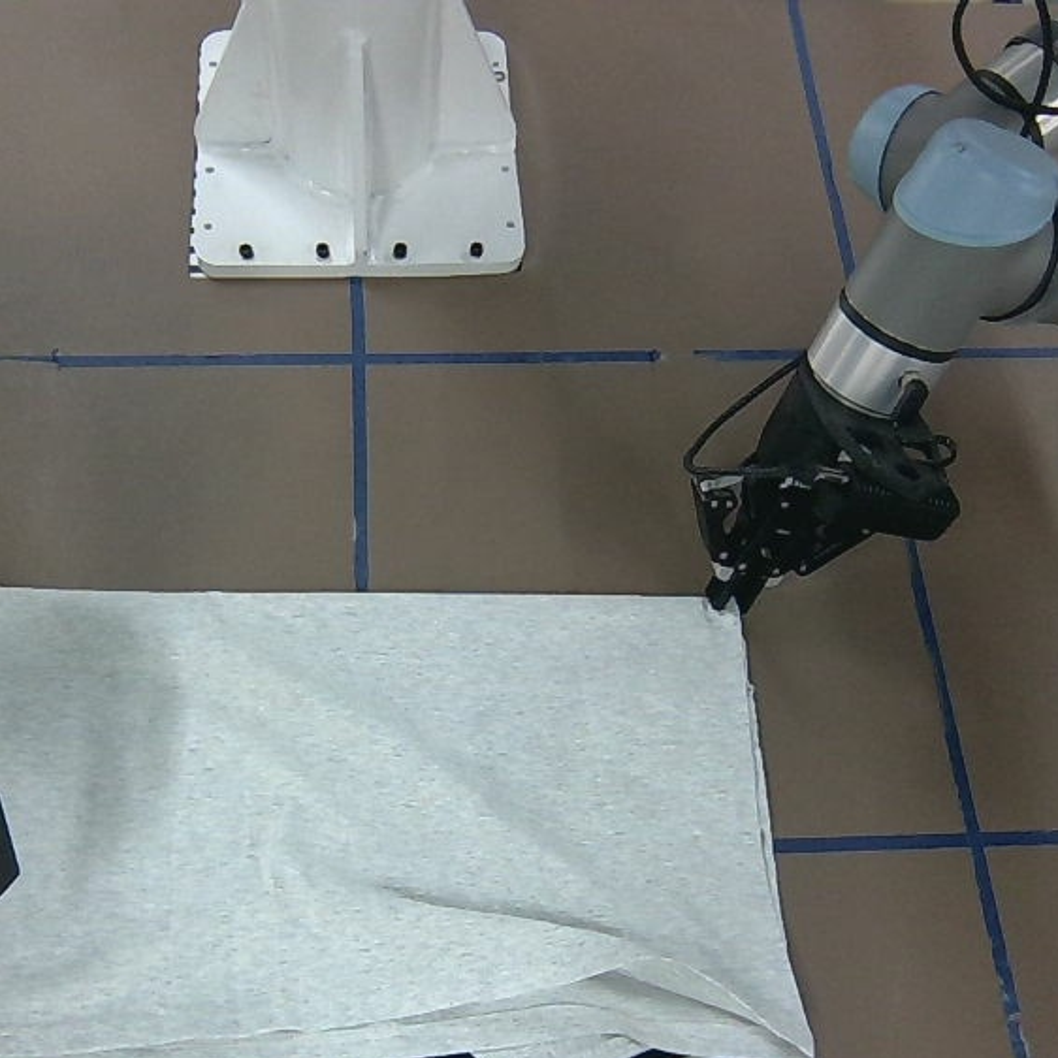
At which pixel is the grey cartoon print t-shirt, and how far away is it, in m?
(304, 878), 0.809 m
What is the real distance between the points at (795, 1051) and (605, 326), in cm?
56.9
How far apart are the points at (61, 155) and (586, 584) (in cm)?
57.8
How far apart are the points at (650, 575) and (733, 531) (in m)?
0.092
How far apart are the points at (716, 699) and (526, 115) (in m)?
0.558
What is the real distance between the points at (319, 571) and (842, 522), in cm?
35.9
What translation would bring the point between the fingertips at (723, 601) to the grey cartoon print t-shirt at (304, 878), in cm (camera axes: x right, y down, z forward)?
-28.2, 17.9, -10.1
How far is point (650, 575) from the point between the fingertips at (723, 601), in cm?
5.7
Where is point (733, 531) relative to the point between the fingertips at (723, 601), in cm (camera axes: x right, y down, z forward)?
-0.5, -4.2, -5.6
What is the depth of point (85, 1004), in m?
0.776
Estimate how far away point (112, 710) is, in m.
0.857
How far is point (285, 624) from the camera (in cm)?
88.9
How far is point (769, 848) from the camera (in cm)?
84.1
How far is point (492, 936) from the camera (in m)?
0.785
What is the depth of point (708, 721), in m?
0.860
